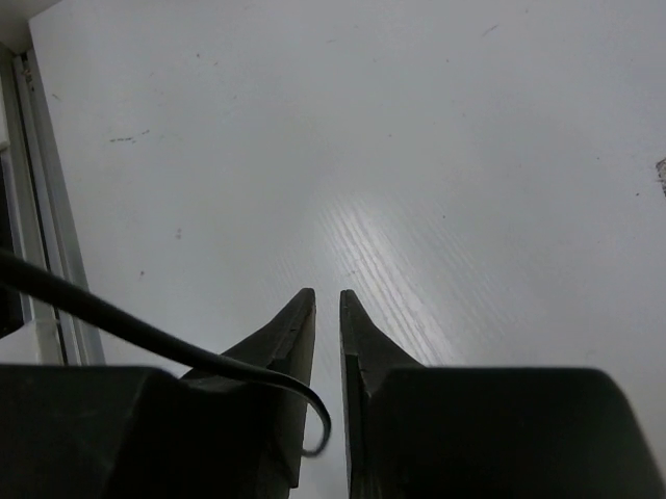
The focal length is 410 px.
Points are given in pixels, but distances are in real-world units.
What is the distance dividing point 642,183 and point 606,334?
0.329 ft

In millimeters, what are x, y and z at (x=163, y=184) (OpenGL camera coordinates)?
(-148, 52, -337)

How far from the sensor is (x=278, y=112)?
339 mm

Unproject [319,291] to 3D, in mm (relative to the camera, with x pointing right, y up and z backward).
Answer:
(-15, -30, -272)

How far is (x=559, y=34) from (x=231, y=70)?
27.4cm

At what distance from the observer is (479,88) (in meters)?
0.305

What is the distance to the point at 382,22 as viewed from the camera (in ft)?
1.157

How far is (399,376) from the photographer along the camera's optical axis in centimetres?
3.3

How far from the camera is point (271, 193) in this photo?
310 mm

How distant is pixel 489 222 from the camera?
0.264m

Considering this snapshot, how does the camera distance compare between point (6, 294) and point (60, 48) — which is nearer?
point (6, 294)

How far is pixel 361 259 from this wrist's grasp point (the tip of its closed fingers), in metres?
0.127

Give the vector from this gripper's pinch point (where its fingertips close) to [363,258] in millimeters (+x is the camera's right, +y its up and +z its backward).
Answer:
(20, 11, -125)

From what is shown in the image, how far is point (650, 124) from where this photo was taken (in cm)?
26.5

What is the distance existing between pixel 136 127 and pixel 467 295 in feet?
1.059

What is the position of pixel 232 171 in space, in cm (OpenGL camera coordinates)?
(-8.8, 6.1, -32.7)

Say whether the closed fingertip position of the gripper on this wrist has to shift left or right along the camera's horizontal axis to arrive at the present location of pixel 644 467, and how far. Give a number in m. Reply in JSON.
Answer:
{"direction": "right", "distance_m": 0.028}

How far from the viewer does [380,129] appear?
31.0 centimetres

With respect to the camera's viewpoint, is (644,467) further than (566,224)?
No

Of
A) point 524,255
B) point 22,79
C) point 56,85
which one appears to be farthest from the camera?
point 22,79

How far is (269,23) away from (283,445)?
1.308 ft

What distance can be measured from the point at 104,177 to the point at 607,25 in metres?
0.423

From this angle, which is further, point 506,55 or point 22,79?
point 22,79

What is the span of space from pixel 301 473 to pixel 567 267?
197 mm

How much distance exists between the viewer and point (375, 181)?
294mm

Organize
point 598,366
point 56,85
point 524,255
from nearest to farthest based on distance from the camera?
point 598,366 < point 524,255 < point 56,85

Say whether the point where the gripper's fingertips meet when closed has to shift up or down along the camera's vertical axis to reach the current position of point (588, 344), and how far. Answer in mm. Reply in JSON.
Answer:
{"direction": "down", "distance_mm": 35}
